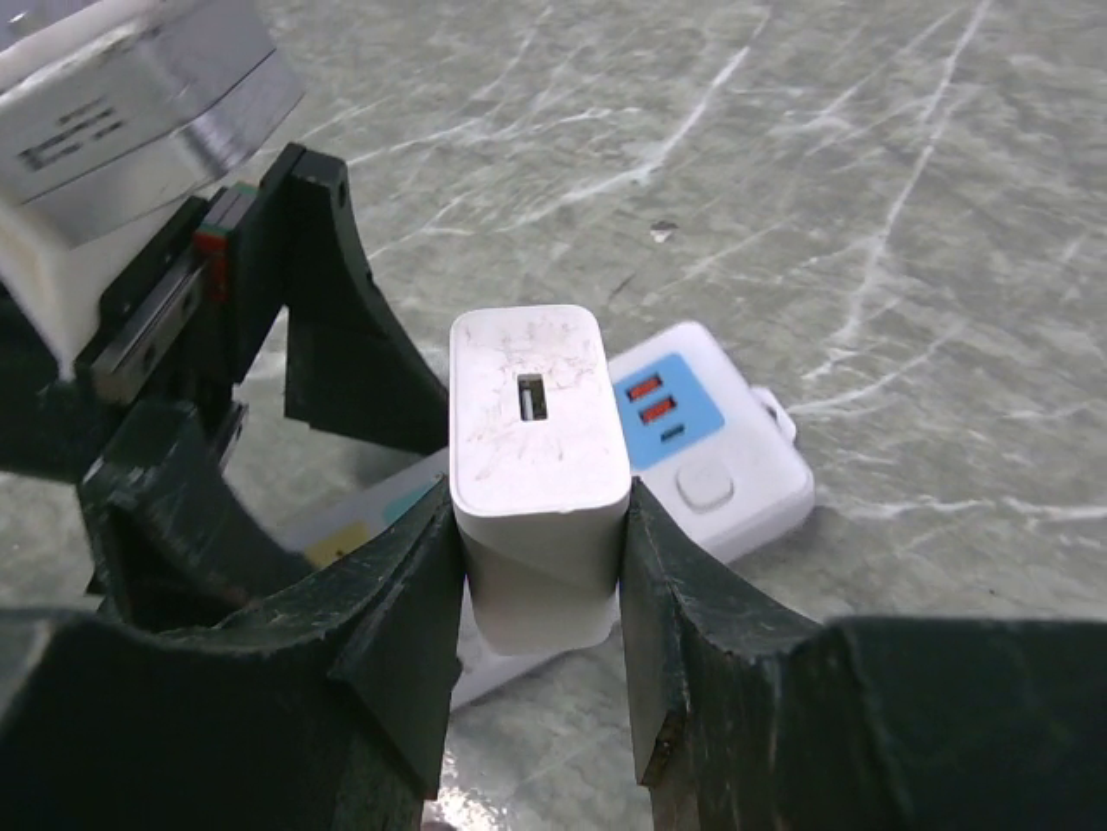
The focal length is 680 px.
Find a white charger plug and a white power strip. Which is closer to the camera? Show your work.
White charger plug: at (540, 463), depth ~ 12.0 cm
White power strip: at (729, 475), depth ~ 21.4 cm
Comparison: 12.0 < 21.4
Closer: white charger plug
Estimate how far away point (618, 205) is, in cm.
32.1
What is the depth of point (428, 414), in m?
0.251
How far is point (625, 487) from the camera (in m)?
0.117
